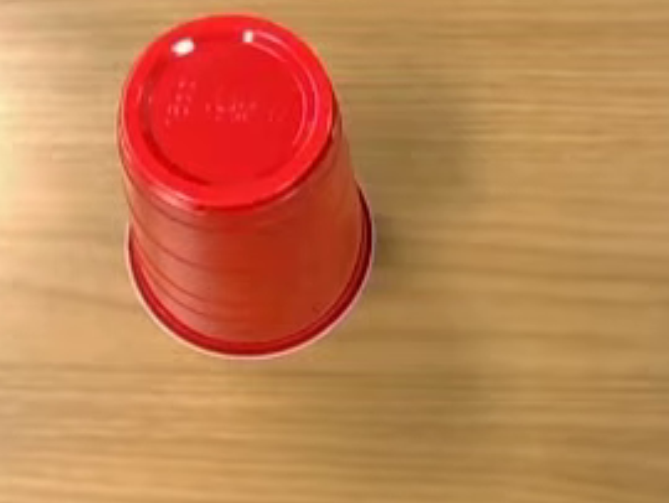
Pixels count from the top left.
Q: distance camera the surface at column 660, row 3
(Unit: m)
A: That's 0.420 metres.
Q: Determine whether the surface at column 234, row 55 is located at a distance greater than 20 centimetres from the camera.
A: Yep.
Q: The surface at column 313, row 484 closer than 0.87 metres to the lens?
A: Yep.
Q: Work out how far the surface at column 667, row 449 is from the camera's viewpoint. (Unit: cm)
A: Roughly 36.0 centimetres.
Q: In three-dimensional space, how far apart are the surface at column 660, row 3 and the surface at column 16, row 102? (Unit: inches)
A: Roughly 11.1 inches.
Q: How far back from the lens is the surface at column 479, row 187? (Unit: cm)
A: Roughly 39.1 centimetres.
